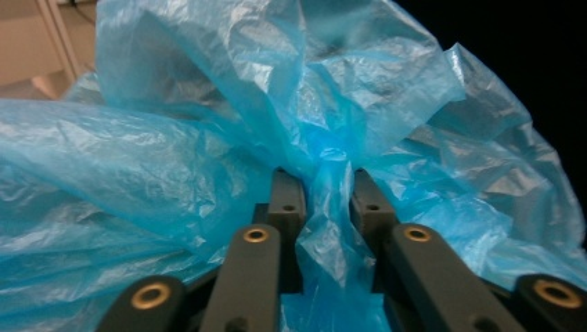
Question: How far away does pixel (50, 85) sit from the point where this was shot?
A: 156 cm
B: 226 cm
Answer: A: 156 cm

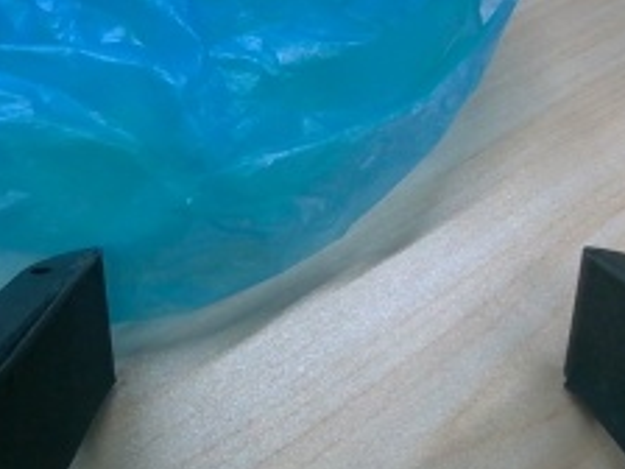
Question: How far away does the bag at (48, 73) sit from the point where this was shot?
A: 9 cm
B: 5 cm
Answer: A: 9 cm

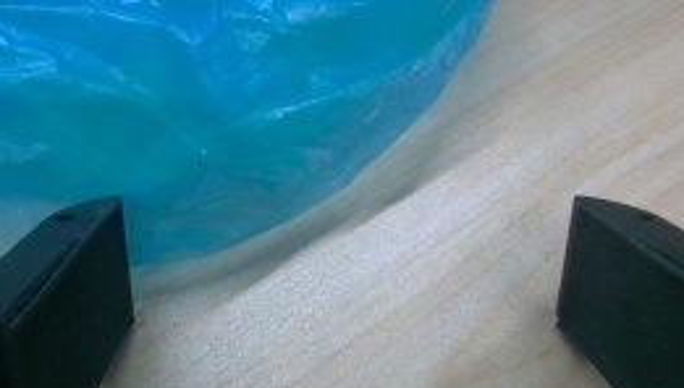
Question: How far away does the blue bag at (111, 43) sit from the point where this was shot?
A: 9 cm
B: 14 cm
Answer: A: 9 cm

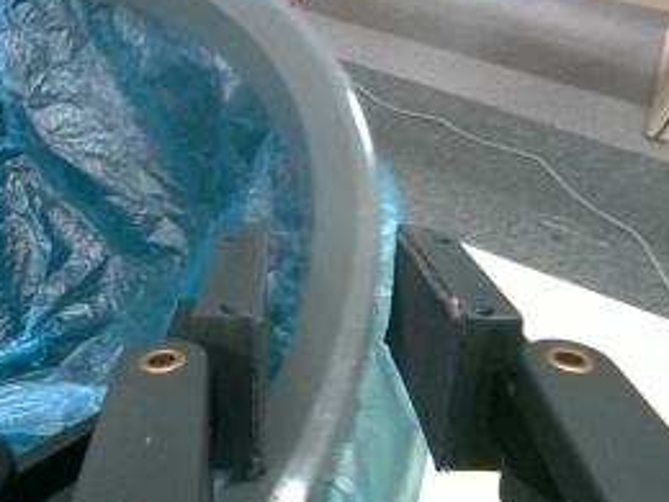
Question: How far away does pixel (659, 189) sit from the point where this was shot?
A: 143 cm
B: 71 cm
Answer: A: 143 cm

